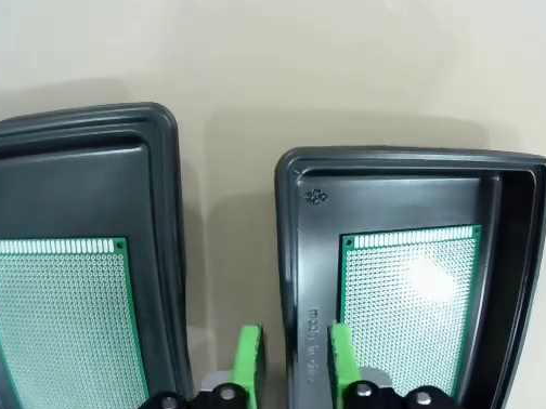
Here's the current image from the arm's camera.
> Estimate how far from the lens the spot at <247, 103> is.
approximately 15.9cm
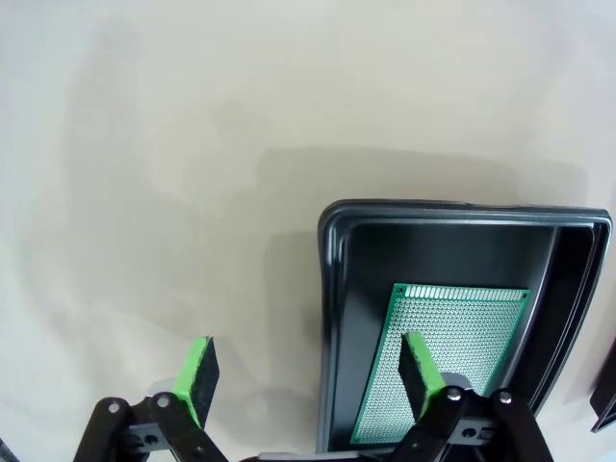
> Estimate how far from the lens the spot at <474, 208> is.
approximately 11.3cm
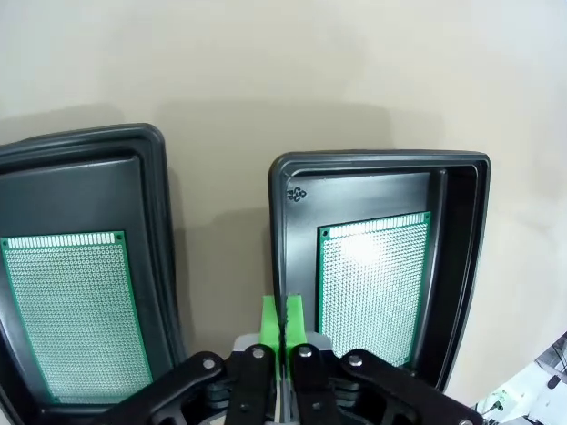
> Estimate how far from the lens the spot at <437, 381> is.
approximately 19.1cm
